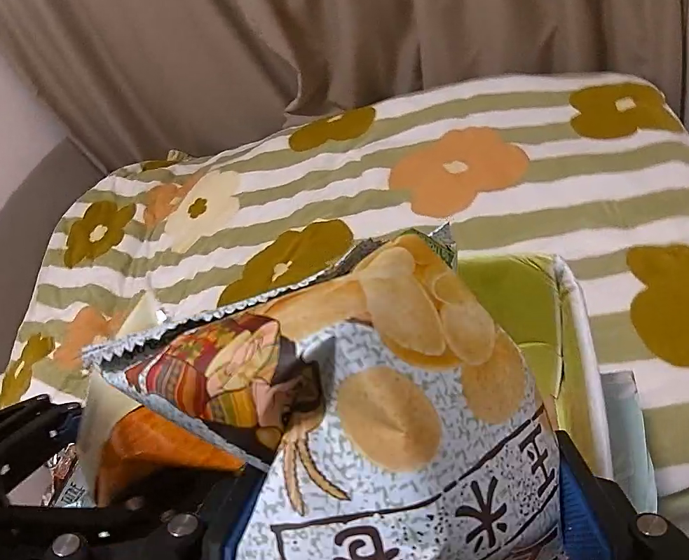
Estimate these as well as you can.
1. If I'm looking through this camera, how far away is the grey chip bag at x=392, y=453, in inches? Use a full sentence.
The distance between the camera and the grey chip bag at x=392, y=453 comes out to 2.7 inches.
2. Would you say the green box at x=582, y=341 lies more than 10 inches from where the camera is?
Nope.
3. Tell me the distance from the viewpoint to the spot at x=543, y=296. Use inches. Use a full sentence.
Looking through the camera, the spot at x=543, y=296 is about 9.9 inches away.
